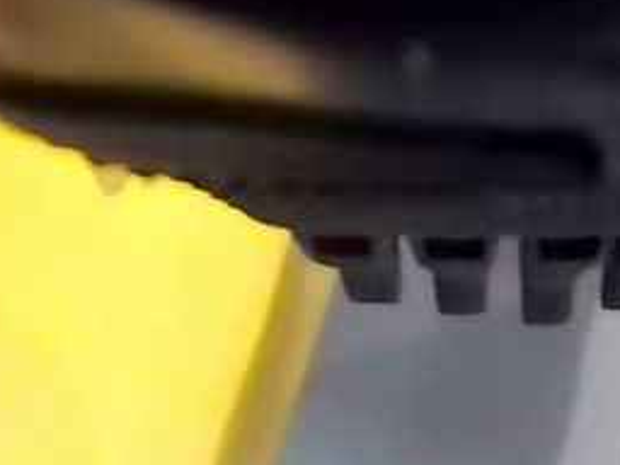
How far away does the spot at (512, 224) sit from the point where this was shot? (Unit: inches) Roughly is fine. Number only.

3

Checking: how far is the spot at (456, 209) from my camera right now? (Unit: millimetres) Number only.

70

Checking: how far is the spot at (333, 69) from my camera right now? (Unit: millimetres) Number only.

54

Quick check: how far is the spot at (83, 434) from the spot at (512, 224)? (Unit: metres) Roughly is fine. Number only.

0.23

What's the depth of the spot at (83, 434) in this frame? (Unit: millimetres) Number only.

267

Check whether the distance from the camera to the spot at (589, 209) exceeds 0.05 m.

Yes

